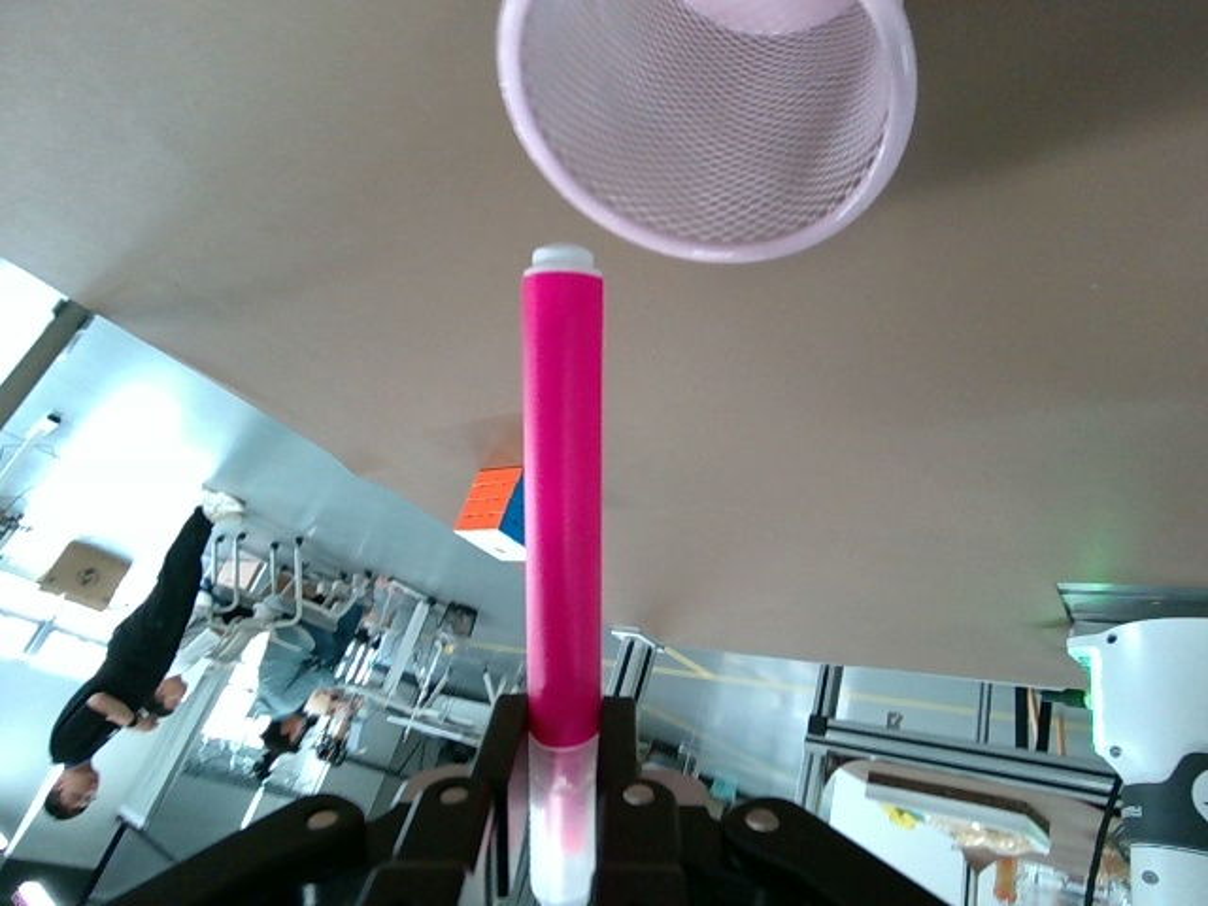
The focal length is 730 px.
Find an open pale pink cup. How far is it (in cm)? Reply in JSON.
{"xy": [706, 116], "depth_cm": 21.8}
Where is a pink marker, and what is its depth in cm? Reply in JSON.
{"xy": [561, 493], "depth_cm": 13.7}
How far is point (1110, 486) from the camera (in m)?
0.406
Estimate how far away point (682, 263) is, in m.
0.344
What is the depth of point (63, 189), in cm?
43.9
